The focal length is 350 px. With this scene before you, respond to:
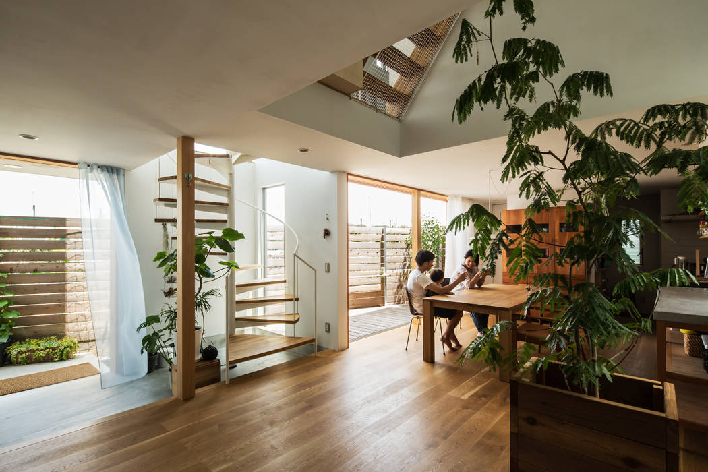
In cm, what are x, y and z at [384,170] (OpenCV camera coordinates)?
(39, -86, 458)

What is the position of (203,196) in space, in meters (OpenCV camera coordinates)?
(-2.22, -0.58, 5.18)

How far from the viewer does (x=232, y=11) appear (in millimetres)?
1413

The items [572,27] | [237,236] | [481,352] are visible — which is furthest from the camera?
[237,236]

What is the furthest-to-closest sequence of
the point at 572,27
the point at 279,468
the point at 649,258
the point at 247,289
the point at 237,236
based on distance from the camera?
1. the point at 649,258
2. the point at 247,289
3. the point at 237,236
4. the point at 572,27
5. the point at 279,468

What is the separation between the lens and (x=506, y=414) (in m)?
2.67

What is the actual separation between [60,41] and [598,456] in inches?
110

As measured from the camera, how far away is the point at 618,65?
104 inches

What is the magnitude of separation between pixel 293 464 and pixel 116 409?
6.01 ft

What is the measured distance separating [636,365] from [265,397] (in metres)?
3.84

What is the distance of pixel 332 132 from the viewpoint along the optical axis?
3.08m

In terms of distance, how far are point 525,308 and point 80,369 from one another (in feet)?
15.3

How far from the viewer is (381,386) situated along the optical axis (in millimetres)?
3248

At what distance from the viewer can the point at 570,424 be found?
1.31 metres

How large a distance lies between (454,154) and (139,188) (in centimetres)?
396

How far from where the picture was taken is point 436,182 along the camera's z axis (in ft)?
18.4

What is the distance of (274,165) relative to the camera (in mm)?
5457

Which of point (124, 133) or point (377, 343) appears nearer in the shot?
point (124, 133)

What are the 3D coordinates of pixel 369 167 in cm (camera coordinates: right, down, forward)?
(20, -86, 438)

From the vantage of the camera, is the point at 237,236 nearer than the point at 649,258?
Yes

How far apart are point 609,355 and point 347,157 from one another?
376 centimetres

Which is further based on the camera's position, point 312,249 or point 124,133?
point 312,249

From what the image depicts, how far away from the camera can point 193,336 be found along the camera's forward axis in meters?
3.10
